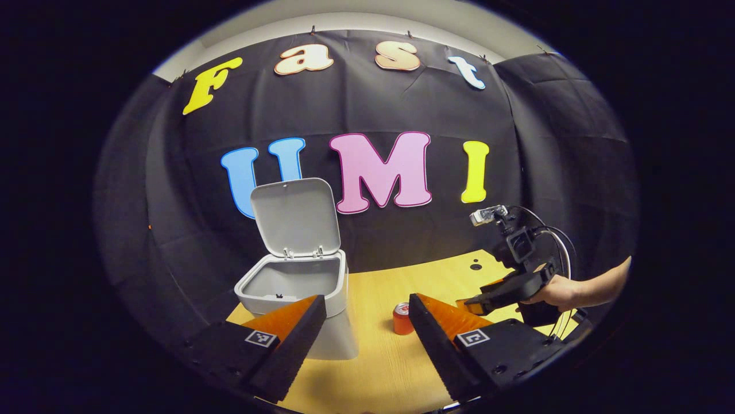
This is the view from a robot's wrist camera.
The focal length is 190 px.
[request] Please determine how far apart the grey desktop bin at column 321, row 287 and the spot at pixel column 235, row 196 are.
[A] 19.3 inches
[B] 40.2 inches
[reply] [A] 19.3 inches
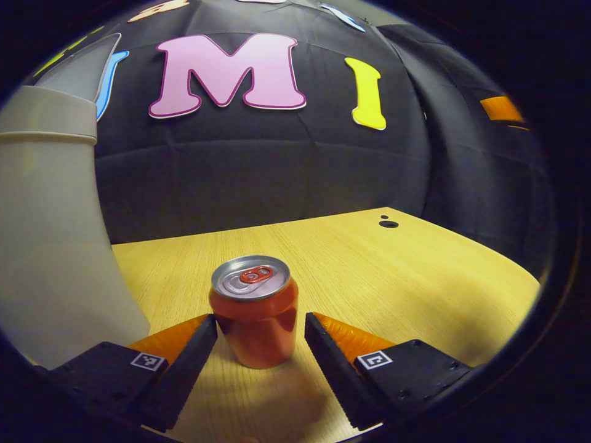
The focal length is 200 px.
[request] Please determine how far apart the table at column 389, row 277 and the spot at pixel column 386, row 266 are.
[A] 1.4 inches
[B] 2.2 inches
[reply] [A] 1.4 inches
